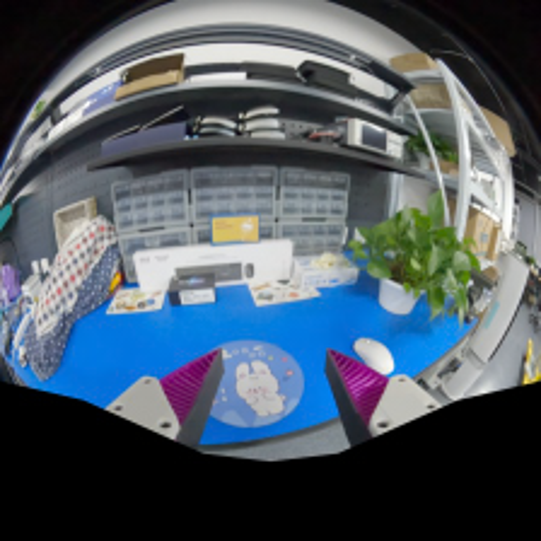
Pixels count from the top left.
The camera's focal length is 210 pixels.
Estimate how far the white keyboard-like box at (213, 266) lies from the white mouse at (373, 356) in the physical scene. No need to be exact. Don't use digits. Fifty-two centimetres
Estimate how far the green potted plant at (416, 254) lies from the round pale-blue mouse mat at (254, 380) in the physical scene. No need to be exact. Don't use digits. Forty-nine centimetres
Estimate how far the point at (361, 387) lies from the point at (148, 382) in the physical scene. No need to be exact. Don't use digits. Eleven centimetres
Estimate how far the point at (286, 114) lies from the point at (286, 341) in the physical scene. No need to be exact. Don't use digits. Eighty-one centimetres
